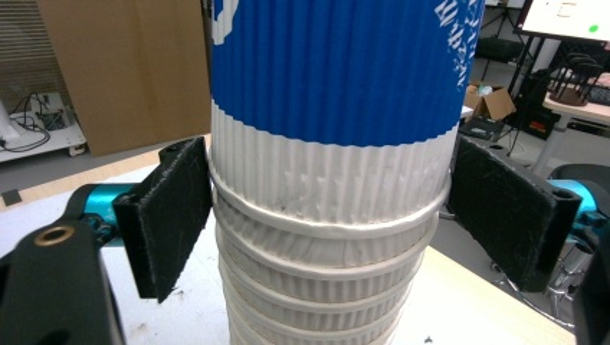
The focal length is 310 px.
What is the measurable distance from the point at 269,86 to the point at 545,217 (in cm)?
6.6

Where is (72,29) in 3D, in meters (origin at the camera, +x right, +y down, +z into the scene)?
(-1.073, -0.659, 1.433)

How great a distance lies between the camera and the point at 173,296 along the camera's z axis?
1.191 ft

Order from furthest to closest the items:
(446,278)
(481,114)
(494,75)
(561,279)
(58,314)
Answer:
(494,75), (481,114), (561,279), (446,278), (58,314)

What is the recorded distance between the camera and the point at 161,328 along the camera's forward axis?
1.082 feet

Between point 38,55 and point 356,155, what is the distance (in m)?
2.467

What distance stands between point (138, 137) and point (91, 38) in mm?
564

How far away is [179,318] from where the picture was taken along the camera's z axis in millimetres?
341

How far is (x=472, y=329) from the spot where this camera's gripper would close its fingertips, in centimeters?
34.0

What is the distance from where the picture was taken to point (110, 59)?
156.8 cm

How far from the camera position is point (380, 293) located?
0.281 feet

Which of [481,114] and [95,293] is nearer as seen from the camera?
[95,293]

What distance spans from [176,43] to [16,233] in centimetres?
152.7

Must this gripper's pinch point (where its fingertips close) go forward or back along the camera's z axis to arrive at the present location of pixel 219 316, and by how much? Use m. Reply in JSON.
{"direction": "forward", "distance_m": 0.232}

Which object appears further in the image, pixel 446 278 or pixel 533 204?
pixel 446 278

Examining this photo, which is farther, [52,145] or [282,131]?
[52,145]

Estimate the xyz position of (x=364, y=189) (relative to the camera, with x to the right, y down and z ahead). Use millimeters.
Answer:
(13, 4, 67)

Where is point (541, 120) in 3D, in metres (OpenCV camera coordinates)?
(1.813, -0.398, 2.375)

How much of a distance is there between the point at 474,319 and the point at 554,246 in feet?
1.173

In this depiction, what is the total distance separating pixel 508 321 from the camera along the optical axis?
369 mm

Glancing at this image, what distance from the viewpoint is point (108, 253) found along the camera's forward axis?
41.0cm

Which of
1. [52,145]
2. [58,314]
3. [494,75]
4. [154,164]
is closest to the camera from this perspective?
[58,314]

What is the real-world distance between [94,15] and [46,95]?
0.797m

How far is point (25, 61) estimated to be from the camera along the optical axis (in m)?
1.807

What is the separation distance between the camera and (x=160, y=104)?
181.1cm

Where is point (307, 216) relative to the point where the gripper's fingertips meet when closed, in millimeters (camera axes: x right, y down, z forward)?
(-8, 3, -42)

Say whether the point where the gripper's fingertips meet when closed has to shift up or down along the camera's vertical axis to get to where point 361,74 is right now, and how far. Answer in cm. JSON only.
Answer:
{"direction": "up", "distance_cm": 2.4}
